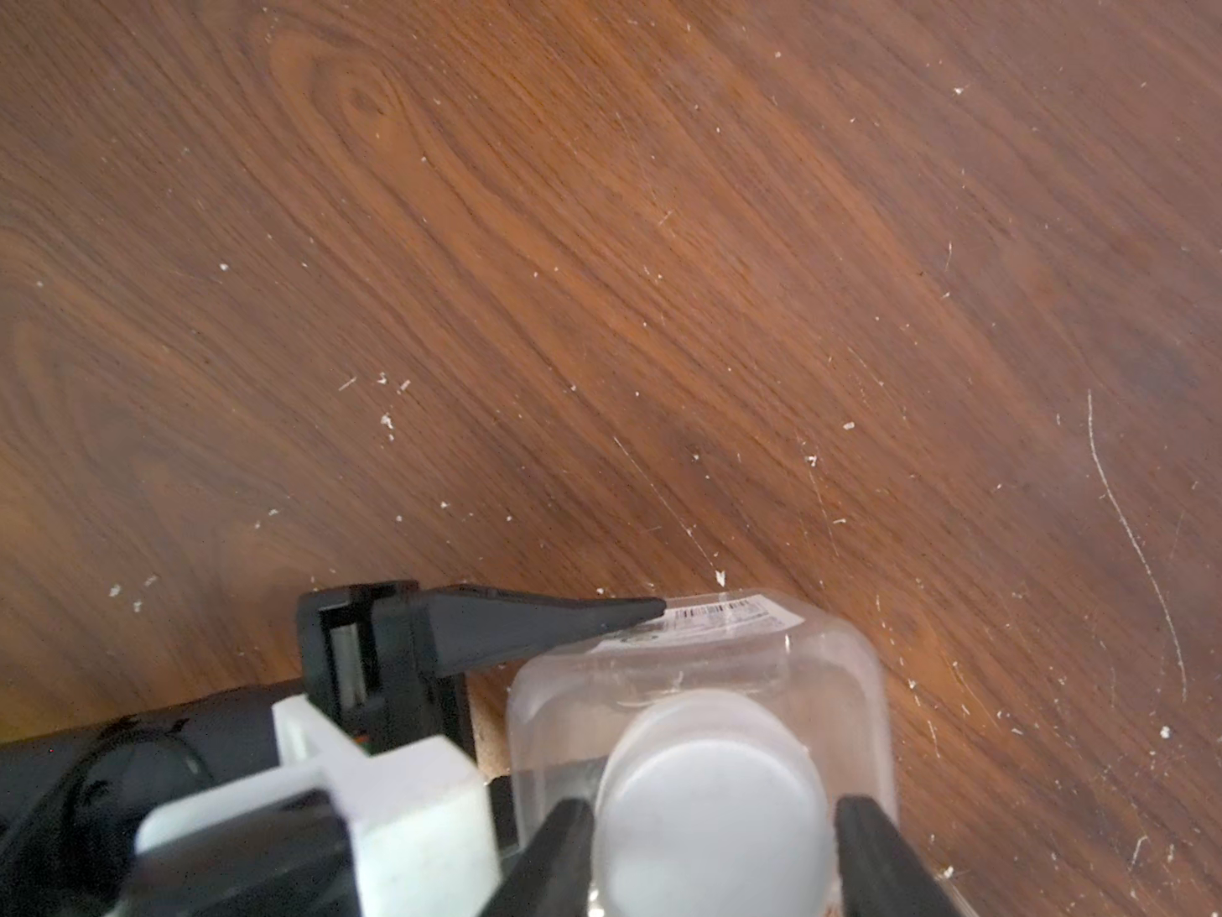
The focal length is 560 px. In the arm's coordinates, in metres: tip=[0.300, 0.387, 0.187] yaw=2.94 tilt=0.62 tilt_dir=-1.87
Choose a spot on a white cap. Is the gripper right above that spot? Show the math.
White cap: at (713, 871)
Where the gripper would land: (695, 829)
Gap right in the picture ≈ 0.003 m
Gap up in the picture ≈ -0.004 m
Picture right, in the arm's axes = (cos(yaw), sin(yaw)) = (cos(2.94), sin(2.94)) = (-0.980, 0.200)
Picture up, in the arm's axes = (-sin(yaw), cos(yaw)) = (-0.200, -0.980)
Move = gap right × picture right + gap up × picture up = 0.003 × (-0.980, 0.200) + (-0.004) × (-0.200, -0.980) = (-0.002, 0.005) m
Target = tip + move = (0.300, 0.387) + (-0.002, 0.005) = (0.298, 0.392) m
Length of the move = √((-0.002)² + 0.005²) = 0.005 m
Lined up (within 0.02 m)? 0.005 < 0.02, so yes
